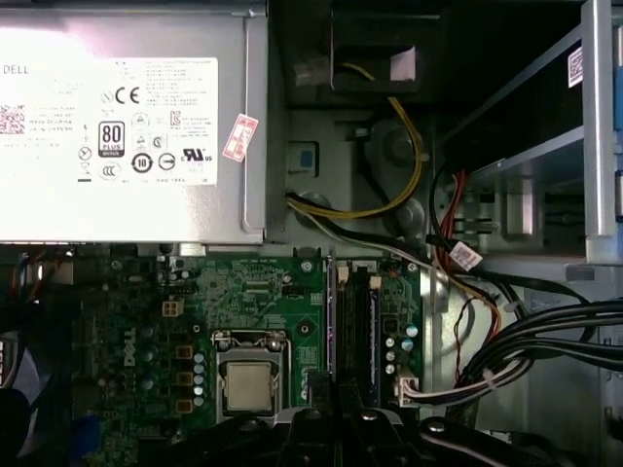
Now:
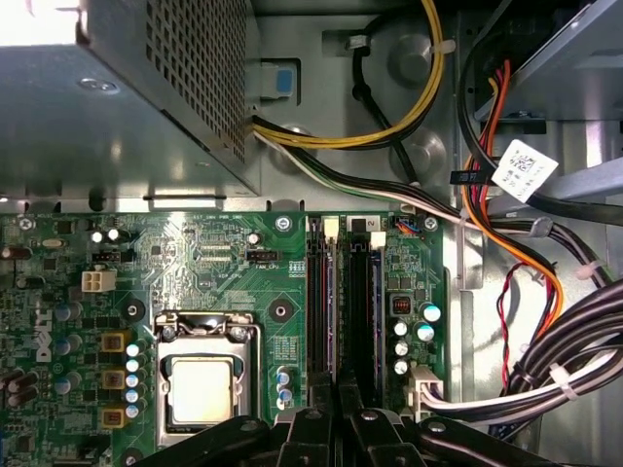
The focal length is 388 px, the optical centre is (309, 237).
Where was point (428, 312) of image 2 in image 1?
[409, 330]
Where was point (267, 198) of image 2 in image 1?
[293, 246]
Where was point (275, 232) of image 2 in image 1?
[301, 272]
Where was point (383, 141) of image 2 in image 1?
[379, 214]
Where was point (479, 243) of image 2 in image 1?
[445, 280]
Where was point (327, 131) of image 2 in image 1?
[338, 199]
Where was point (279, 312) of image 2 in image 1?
[304, 330]
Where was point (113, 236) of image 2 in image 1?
[185, 276]
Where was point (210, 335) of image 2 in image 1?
[254, 346]
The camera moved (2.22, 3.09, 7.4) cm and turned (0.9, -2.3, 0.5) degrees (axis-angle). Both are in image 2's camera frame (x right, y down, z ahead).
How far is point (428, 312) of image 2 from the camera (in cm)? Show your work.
Match in image 1: (409, 330)
Lens distortion: small
Corrected for the turn = (409, 330) rotated by (-0.9, 2.3, -0.5) degrees = (427, 337)
Disparity in y = 337 − 312 = 25 px
Pixels from centre = 337 − 237 = 100 px
Depth = (focal length × move down − pixels from centre × move ahead) / disparity = (388 × 3.09 − 100 × 7.4) / 25 = (1198.92 − 740) / 25 = 458.92 / 25 = 18.4 cm
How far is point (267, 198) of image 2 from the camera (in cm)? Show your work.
Match in image 1: (293, 246)
Lens distortion: small
Corrected for the turn = (293, 246) rotated by (-0.9, 2.3, -0.5) degrees = (309, 252)
Disparity in y = 252 − 198 = 54 px
Pixels from centre = 252 − 237 = 15 px
Depth = (focal length × move down − pixels from centre × move ahead) / disparity = (388 × 3.09 − 15 × 7.4) / 54 = (1198.92 − 111) / 54 = 1087.92 / 54 = 20.1 cm
